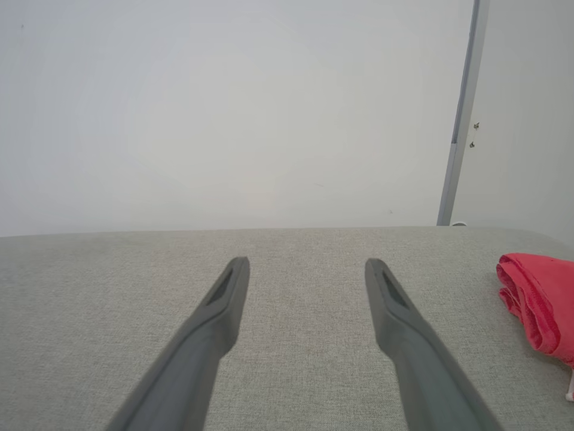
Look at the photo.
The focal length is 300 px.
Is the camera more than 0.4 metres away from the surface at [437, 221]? yes
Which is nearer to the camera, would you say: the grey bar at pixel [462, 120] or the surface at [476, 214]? the grey bar at pixel [462, 120]
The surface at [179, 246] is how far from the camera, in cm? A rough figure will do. 43 centimetres
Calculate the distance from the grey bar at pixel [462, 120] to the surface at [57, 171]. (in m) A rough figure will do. 0.82 metres
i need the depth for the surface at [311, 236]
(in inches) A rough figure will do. 16 inches
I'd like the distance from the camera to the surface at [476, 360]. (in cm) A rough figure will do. 22 centimetres
